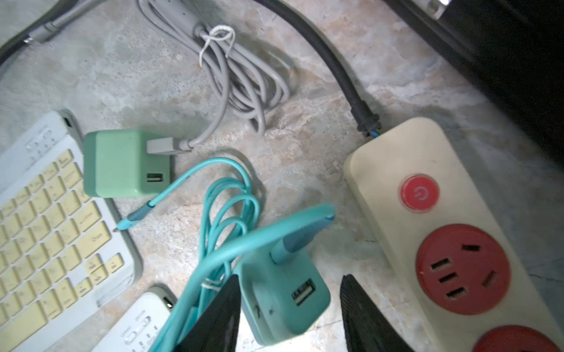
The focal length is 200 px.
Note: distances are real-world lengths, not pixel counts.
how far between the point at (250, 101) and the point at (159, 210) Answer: 10.1 centimetres
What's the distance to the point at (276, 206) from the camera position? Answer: 13.2 centimetres
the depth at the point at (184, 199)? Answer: 14.4 centimetres
